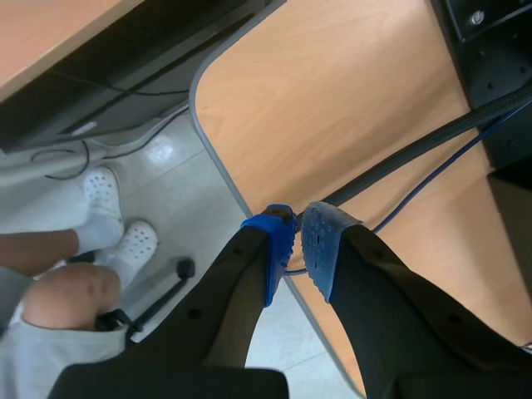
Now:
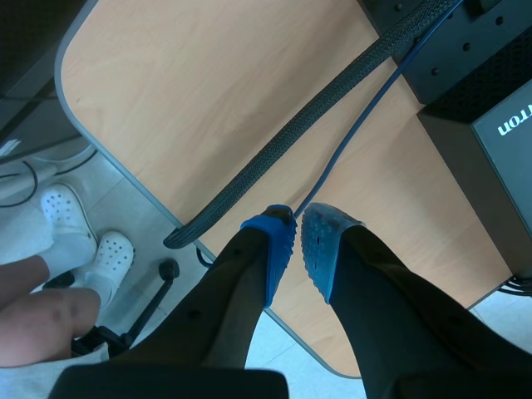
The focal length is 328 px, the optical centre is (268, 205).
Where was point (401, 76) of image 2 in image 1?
[480, 141]
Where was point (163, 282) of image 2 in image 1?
[178, 279]
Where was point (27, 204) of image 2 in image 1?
[71, 180]
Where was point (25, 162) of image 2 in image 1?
[83, 142]
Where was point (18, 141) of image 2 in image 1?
[95, 124]
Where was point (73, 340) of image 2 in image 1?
[97, 316]
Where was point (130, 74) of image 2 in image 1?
[255, 95]
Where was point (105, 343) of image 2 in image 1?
[124, 325]
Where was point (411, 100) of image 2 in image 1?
[484, 163]
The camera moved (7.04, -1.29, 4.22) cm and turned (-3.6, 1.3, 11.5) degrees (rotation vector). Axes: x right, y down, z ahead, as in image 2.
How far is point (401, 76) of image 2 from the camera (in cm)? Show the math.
In image 1: (480, 141)
Lens distortion: small
With the camera's turn undone = (480, 141) rotated by (3.6, -1.3, -11.5) degrees = (454, 80)
Shift in x = 454 - 401 = 53 px
Pixels from centre = 454 - 268 = 186 px
Depth = (focal length * move right - pixels from centre * move ahead) / shift = (328 * 7.04 - 186 * 4.22) / 53 = (2309.12 - 784.92) / 53 = 1524.2 / 53 = 28.8 cm
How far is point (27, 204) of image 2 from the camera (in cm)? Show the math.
In image 1: (71, 180)
Lens distortion: small
With the camera's turn undone = (71, 180) rotated by (3.6, -1.3, -11.5) degrees = (57, 200)
Shift in x = 57 - 27 = 30 px
Pixels from centre = 57 - 268 = -211 px
Depth = (focal length * move right - pixels from centre * move ahead) / shift = (328 * 7.04 - (-211) * 4.22) / 30 = (2309.12 - (-890.42)) / 30 = 3199.54 / 30 = 106.7 cm
